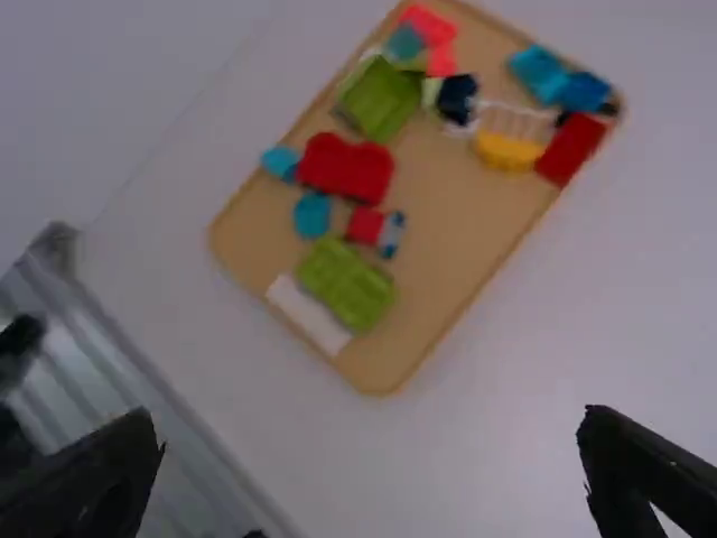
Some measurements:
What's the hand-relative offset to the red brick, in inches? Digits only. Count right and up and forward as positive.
(+7.3, +0.0, +13.4)
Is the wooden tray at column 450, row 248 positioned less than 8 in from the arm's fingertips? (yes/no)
no
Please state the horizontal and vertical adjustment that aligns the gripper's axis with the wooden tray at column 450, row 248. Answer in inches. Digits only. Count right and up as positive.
(+3.1, -3.6)
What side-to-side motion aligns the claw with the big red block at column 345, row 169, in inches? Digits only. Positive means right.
-0.9
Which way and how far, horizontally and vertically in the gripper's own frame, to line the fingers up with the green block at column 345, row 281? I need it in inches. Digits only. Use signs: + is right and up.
(-0.9, -4.6)
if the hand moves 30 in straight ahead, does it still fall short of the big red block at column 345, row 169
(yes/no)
no
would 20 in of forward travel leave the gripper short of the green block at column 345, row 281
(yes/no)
no
